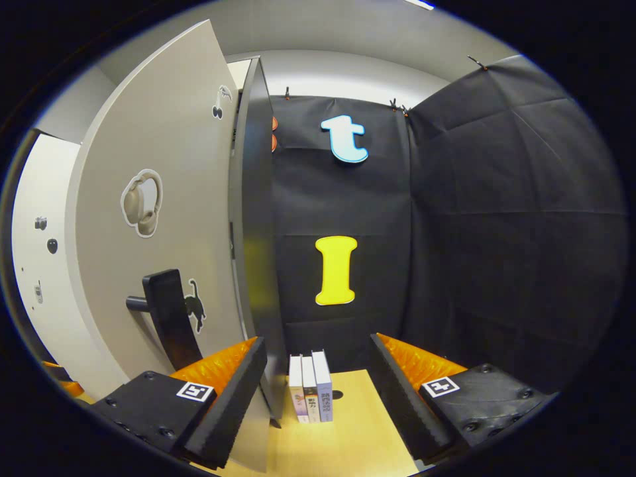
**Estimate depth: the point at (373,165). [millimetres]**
824 millimetres, roughly.

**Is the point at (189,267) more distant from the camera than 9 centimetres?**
Yes

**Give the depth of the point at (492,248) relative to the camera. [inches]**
Somewhere near 18.9 inches.

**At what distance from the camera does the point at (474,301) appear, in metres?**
It's roughly 0.525 metres from the lens.

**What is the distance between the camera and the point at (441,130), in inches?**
The depth is 25.5 inches.

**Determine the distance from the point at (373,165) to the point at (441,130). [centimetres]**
35.8 centimetres or so.

